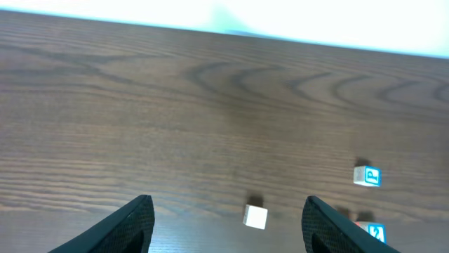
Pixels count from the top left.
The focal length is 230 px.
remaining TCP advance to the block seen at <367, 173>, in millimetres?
250 millimetres.
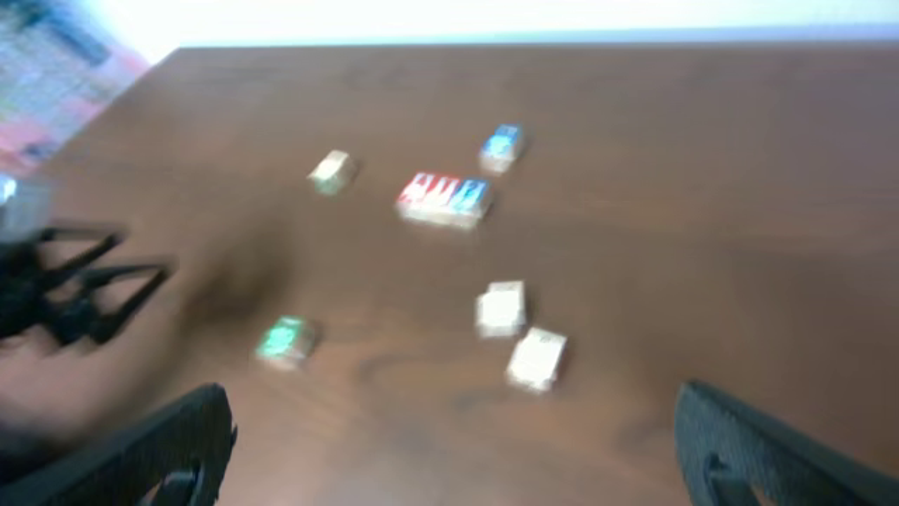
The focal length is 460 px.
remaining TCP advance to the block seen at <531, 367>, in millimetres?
221 millimetres.
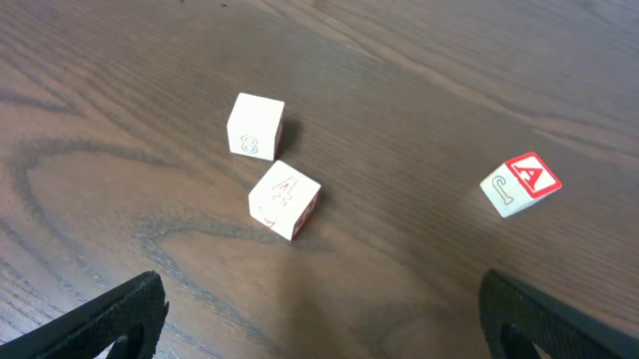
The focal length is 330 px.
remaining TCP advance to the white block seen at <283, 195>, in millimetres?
83 millimetres.
